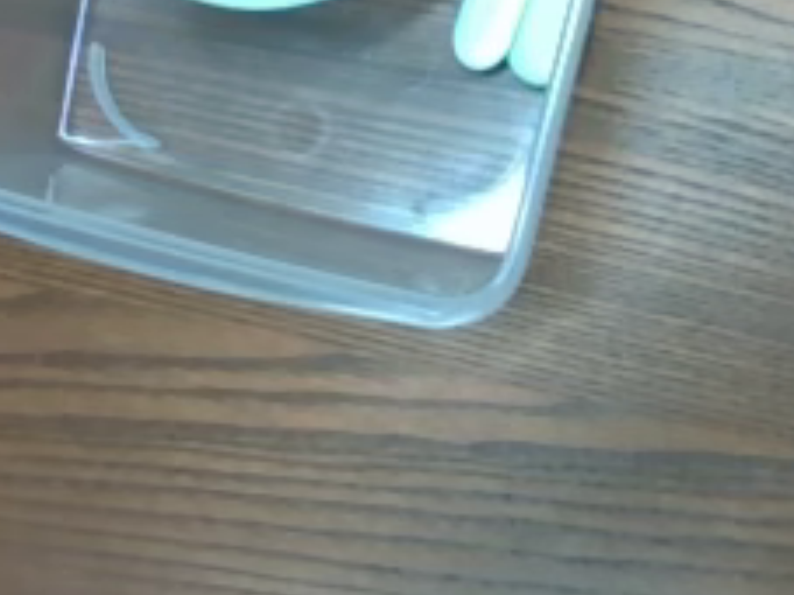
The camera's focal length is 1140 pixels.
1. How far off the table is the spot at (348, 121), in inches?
0.0
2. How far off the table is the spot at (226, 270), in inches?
4.0
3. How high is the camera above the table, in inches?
13.5
